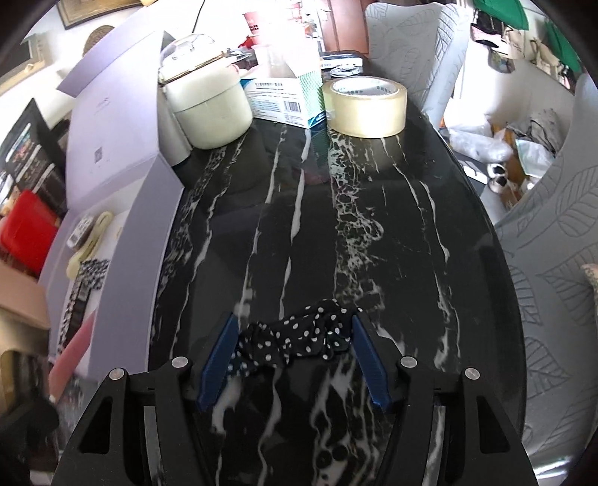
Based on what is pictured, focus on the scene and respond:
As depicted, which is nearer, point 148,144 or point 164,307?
point 164,307

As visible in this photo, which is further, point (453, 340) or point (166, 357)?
point (166, 357)

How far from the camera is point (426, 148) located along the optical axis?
0.668ft

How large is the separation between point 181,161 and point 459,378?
1.189 ft

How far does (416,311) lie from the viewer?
12.8cm

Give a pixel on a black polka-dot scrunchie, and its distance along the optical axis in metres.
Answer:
(299,338), 0.129 metres

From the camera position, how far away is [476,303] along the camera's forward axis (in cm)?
11.9

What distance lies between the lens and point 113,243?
0.228m

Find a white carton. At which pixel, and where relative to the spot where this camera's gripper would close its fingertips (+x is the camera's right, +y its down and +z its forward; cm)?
[288,101], offset (-0.9, -22.4, 10.7)

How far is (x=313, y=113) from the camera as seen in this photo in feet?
0.802

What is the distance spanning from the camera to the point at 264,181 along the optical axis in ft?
0.714

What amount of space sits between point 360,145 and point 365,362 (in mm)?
216

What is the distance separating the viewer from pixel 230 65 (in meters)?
0.200

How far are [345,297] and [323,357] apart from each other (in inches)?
1.61

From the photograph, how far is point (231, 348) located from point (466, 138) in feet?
5.603

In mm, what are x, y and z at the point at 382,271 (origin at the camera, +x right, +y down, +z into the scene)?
(60, 11, 147)

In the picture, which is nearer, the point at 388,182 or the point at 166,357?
the point at 166,357

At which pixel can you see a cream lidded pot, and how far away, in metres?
[209, 108], 0.221 metres

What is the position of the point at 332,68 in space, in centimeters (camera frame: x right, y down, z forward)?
(8.6, -42.3, 39.1)

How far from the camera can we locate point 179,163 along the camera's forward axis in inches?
11.18
